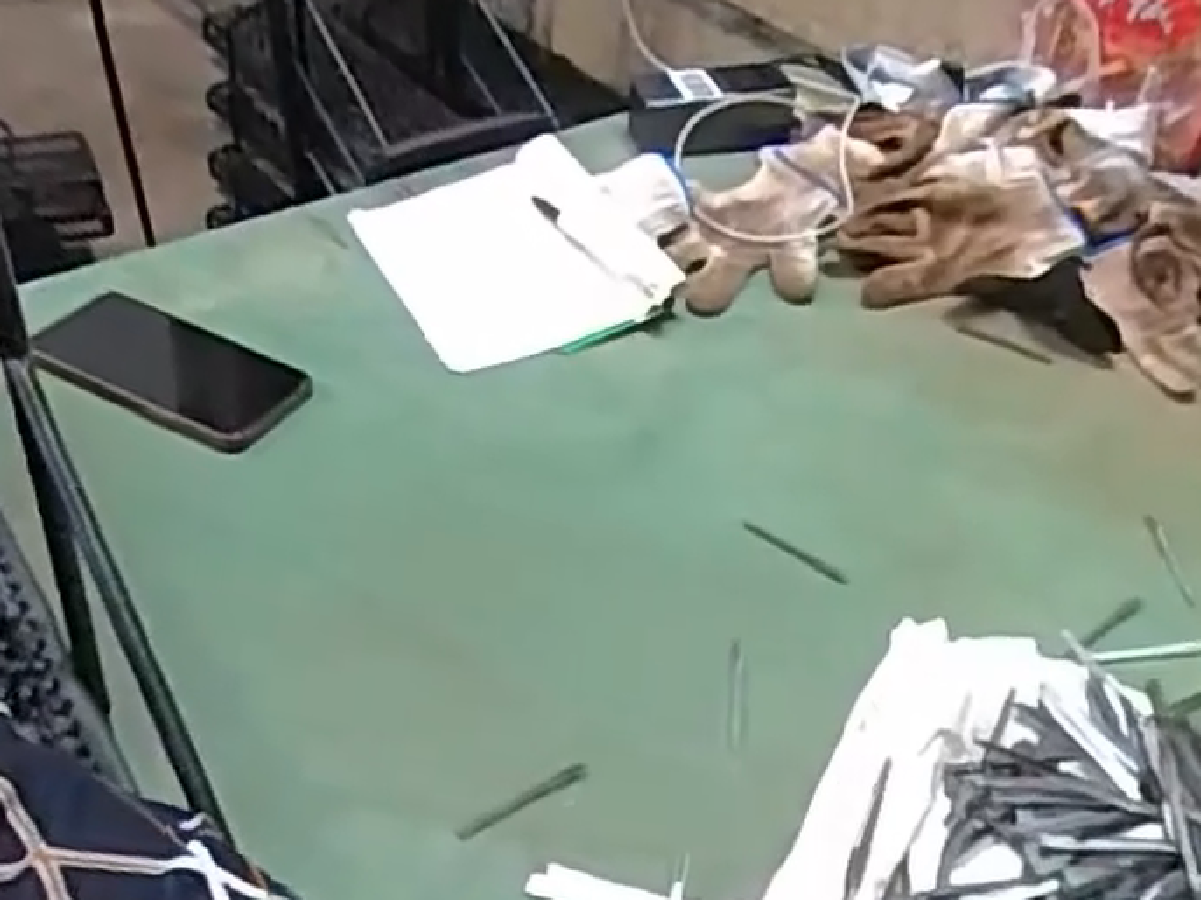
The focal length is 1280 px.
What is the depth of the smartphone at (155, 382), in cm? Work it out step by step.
Opposite edges: (54, 322), (283, 421)
True span across the line of sight ≈ 15.0 cm
Span in the image = sqrt((283 - 54)^2 + (421 - 322)^2) = 249 px
Depth = focal length * true span / span in the image = 1280 * 15.0 / 249 = 77.1 cm
